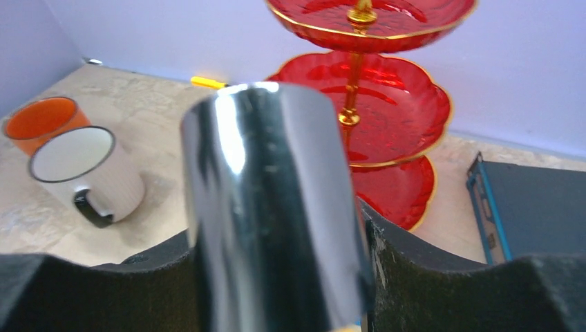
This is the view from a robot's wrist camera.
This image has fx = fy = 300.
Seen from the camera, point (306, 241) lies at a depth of 9.2 cm.
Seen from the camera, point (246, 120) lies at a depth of 10.3 cm.
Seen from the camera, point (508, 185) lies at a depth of 35.1 cm.
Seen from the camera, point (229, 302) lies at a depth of 8.7 cm.
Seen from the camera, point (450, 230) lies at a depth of 36.4 cm.
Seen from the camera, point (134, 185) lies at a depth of 38.1 cm.
